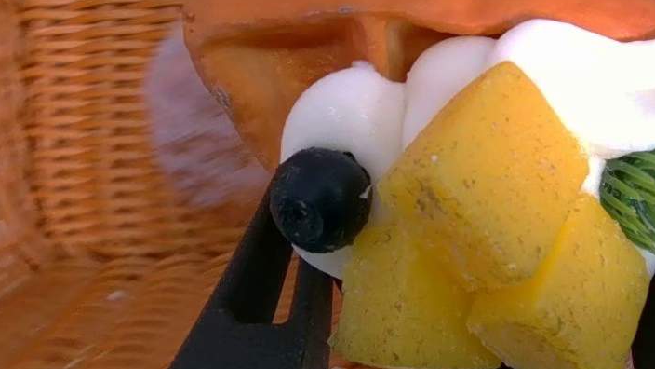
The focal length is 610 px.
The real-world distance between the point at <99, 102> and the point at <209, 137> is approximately 0.08 m.
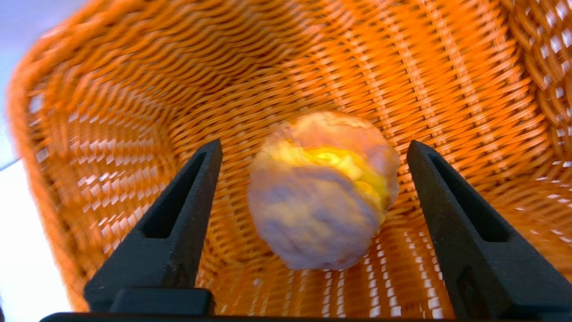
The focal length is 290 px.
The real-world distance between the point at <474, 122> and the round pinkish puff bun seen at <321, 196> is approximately 0.10 m.
